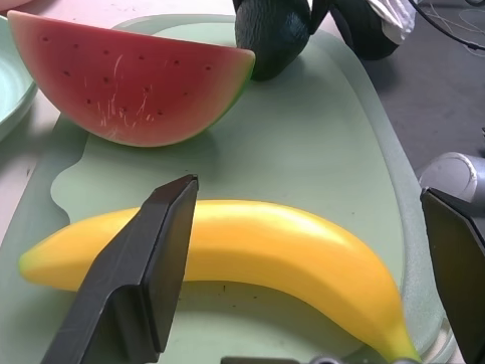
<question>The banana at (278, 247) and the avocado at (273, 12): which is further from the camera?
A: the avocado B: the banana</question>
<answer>A: the avocado</answer>
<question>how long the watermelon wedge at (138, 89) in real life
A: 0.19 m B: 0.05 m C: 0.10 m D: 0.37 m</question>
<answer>C: 0.10 m</answer>
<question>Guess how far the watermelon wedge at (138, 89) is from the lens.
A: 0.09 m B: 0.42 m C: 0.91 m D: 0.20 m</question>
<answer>D: 0.20 m</answer>
